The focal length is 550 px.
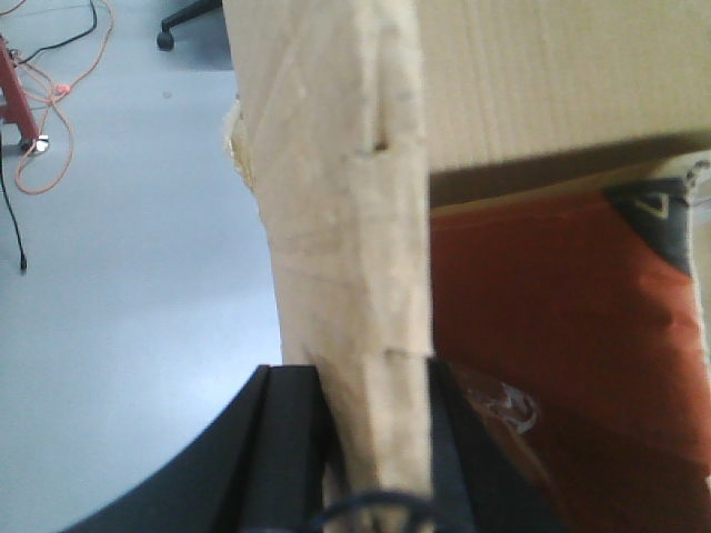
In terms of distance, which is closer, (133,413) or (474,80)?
(474,80)

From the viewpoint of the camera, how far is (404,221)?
86 millimetres

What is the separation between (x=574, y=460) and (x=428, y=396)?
0.641 ft

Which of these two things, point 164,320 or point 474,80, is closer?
point 474,80

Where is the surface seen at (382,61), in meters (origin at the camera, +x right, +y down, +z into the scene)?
(0.006, -0.027, 0.084)

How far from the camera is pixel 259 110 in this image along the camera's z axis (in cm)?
16.5

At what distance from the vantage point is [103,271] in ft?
4.291

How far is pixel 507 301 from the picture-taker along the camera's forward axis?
26.1 centimetres

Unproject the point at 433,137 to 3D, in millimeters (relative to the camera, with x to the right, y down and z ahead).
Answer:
(45, -51, 270)

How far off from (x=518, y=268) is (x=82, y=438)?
1208mm

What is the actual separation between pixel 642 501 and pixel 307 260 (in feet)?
0.591

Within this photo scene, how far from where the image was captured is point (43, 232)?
1.329 meters

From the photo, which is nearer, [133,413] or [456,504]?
[456,504]

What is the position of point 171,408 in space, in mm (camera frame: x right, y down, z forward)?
(-389, 378, 1238)

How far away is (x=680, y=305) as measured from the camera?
0.197 metres

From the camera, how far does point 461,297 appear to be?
0.925 feet

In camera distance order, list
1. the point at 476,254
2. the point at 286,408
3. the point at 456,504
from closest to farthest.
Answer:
the point at 456,504
the point at 286,408
the point at 476,254

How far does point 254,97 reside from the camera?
172 mm

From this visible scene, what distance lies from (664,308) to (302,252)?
0.472 feet

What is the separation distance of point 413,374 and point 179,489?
3.8 centimetres

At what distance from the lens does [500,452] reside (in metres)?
0.081

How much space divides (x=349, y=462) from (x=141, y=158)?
1.440 m

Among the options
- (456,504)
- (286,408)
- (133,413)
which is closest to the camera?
(456,504)
